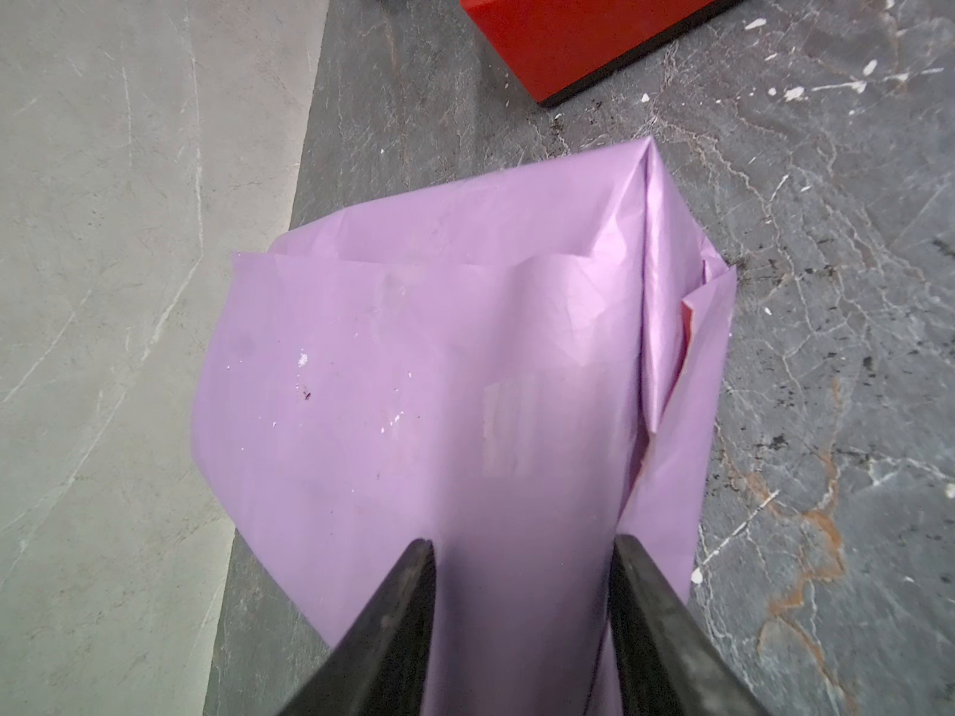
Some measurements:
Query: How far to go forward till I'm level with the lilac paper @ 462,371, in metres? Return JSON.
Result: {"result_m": 0.026}
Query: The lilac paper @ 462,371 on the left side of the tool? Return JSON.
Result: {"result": true}
